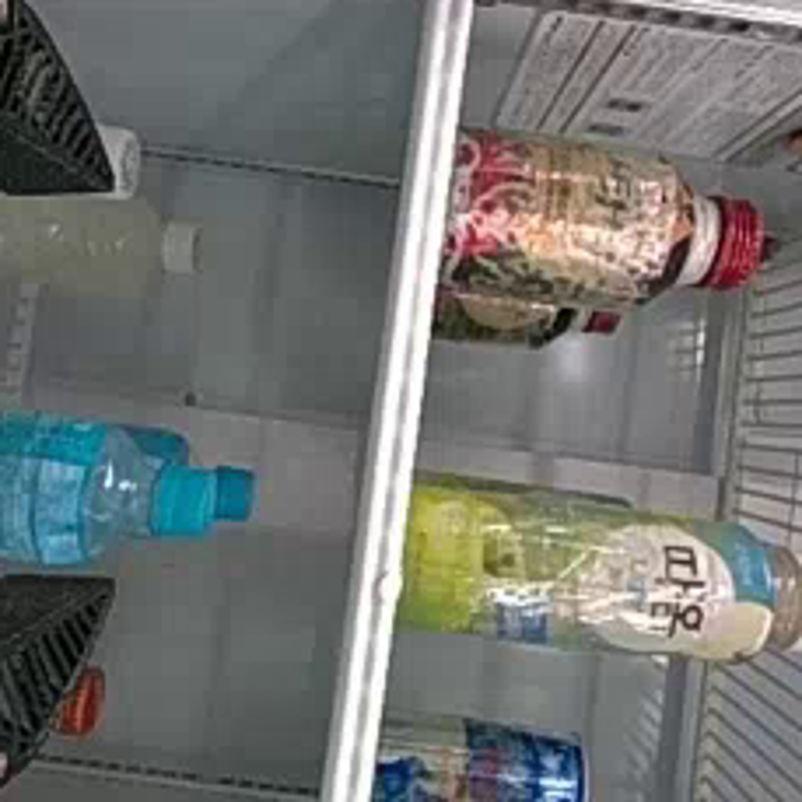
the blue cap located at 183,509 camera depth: 32.0 cm.
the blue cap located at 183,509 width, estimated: 2.5 cm.
